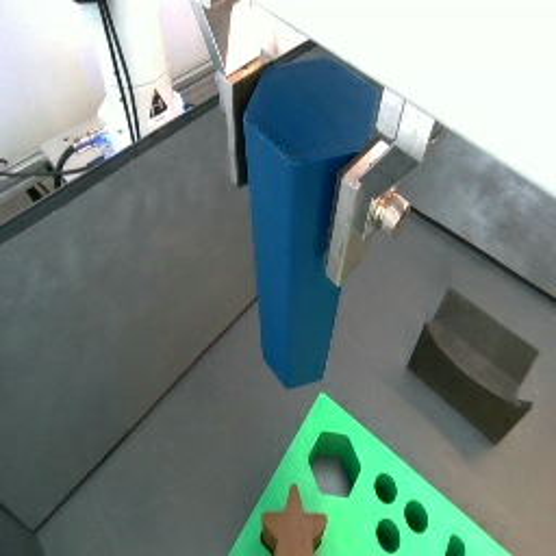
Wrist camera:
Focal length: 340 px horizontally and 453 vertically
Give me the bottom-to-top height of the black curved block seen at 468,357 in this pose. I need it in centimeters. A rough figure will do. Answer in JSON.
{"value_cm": 6}
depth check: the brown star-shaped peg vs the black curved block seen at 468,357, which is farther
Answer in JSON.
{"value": "black curved block"}
